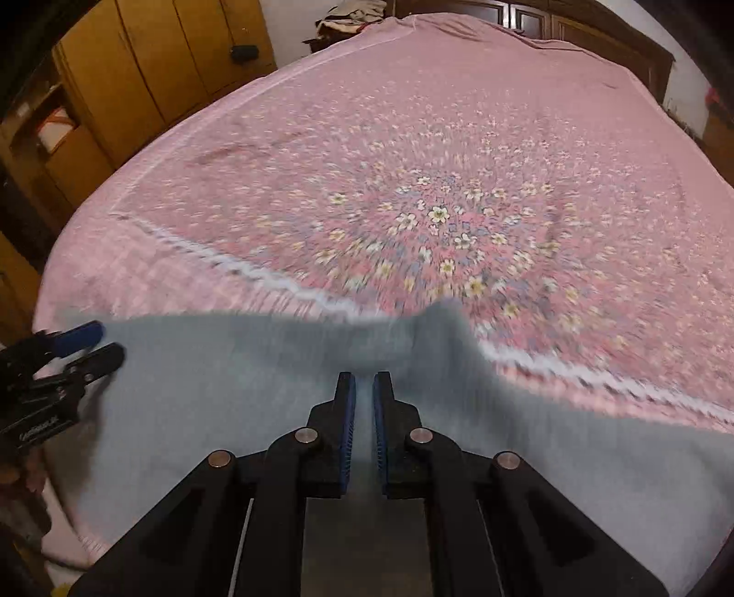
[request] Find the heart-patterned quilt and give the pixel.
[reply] I can't answer that: there isn't a heart-patterned quilt in the photo.
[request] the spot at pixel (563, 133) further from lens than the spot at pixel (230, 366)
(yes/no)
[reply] Yes.
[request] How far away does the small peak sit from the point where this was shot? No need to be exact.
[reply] Roughly 5 inches.
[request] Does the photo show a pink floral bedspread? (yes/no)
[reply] Yes.
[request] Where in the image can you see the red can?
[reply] I'd need a view that shows the red can, and this one doesn't.
